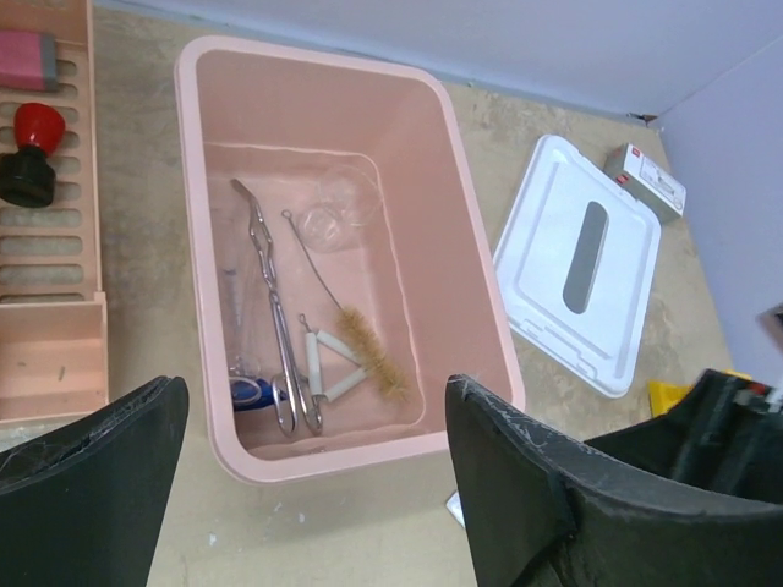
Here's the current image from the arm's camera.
- If a vertical line swept across the image from right to left, which would it hit last: the brush near 371,355 or the blue-capped tube near 247,391?
- the blue-capped tube
- When passing the blue-capped tube near 247,391 over to the brush near 371,355, does the object travel rightward in the photo?
- yes
